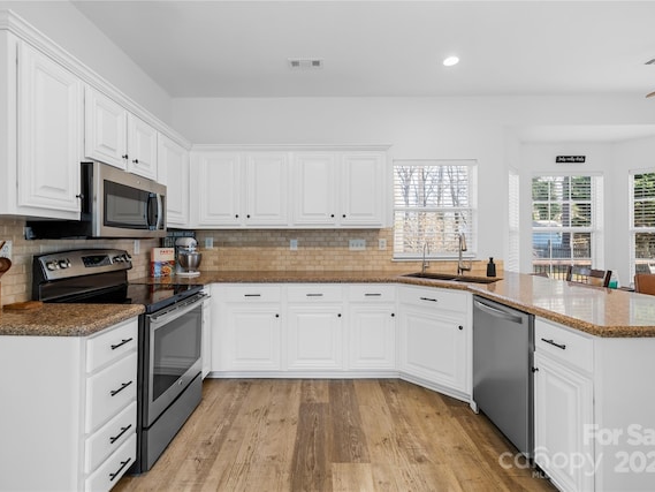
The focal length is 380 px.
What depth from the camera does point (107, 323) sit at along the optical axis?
166 cm

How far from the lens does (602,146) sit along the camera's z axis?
484 cm

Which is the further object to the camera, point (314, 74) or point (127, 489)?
point (314, 74)

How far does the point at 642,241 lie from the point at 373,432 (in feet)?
14.9

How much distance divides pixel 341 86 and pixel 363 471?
321 cm

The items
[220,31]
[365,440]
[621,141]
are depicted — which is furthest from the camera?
[621,141]

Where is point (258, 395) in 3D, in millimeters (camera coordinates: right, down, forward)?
(-543, 1179, 2967)

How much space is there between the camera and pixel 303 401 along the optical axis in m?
2.86

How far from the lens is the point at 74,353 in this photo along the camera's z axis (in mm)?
1537

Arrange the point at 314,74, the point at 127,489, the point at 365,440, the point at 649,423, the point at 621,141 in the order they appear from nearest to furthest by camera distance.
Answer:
the point at 649,423 < the point at 127,489 < the point at 365,440 < the point at 314,74 < the point at 621,141

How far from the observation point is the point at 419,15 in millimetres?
2511

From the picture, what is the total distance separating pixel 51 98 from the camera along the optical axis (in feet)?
5.85

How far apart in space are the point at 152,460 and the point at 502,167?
3.89 metres

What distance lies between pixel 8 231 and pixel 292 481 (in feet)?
6.41

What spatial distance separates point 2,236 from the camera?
1.94 m

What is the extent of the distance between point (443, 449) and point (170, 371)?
169 cm

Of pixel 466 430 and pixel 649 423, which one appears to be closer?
pixel 649 423

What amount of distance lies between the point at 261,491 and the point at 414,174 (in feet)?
10.3

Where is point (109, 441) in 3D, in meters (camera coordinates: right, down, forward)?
(-0.99, 0.89, 1.73)

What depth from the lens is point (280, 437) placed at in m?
2.35

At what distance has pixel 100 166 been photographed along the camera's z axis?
207 cm

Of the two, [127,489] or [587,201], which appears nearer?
[127,489]

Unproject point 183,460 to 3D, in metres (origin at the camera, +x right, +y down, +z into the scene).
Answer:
(-0.80, 1.19, 2.11)
